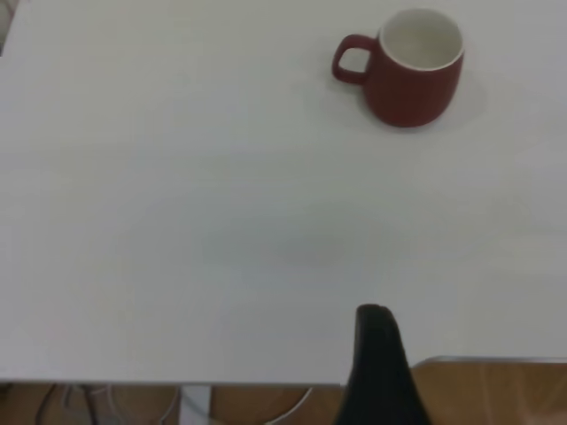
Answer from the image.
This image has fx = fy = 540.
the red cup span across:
11.1 cm
